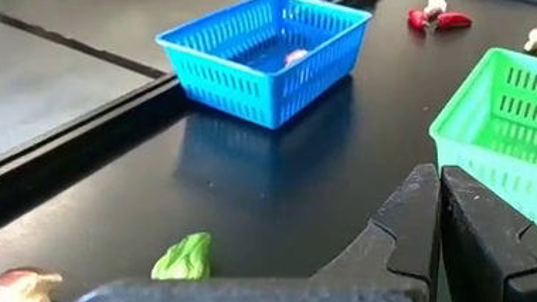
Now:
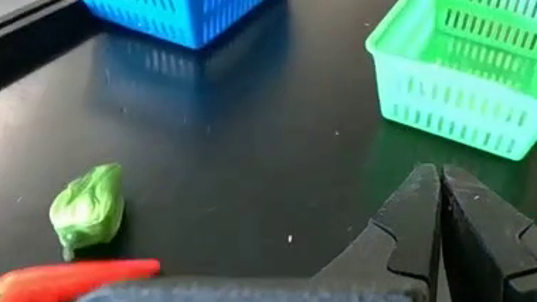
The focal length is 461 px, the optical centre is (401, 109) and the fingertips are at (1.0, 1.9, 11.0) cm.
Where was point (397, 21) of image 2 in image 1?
[457, 109]
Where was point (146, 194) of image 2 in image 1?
[226, 259]
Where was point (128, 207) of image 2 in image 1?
[213, 271]
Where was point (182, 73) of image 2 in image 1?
[259, 150]
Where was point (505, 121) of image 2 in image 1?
out of view
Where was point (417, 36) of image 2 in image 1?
[473, 121]
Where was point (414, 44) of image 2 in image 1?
[471, 129]
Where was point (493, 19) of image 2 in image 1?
out of view
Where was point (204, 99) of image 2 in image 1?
[278, 175]
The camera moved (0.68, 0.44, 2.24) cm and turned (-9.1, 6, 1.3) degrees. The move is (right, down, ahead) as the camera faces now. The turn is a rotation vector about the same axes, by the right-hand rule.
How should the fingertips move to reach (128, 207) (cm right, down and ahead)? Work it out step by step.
Same point in image 1: (213, 271)
Lens distortion: small
Without the rotation = (213, 271) rotated by (9.1, -6, -1.3) degrees = (167, 203)
Disparity in x = 167 - 128 = 39 px
Pixels from centre = 167 - 401 = -234 px
Depth = (focal length * move right - pixels from centre * move ahead) / disparity = (461 * 0.68 - (-234) * 2.24) / 39 = (313.48 - (-524.16)) / 39 = 837.64 / 39 = 21.5 cm
Right of the camera ≈ -12.9 cm
Down from the camera ≈ 4.6 cm
Offset = (right, down, depth) - fingertips = (-12.9, 4.6, 21.5) - (1.0, 1.9, 11.0) = (-13.9, 2.7, 10.5) cm
Between the fingers? no
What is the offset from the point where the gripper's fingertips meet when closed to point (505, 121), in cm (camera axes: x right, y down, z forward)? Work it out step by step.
Same point in image 1: out of view, so can't triangulate
Depth by eye ≈ 24.4 cm
Right of the camera = (x - centre x) * depth / focal length = (505 - 401) * 24.4 / 461 = 5.5 cm
Down from the camera = (y - centre y) * depth / focal length = (121 - 109) * 24.4 / 461 = 0.6 cm
Offset = (right, down, depth) - fingertips = (5.5, 0.6, 24.4) - (1.0, 1.9, 11.0) = (4.5, -1.3, 13.4) cm
Between the fingers? no
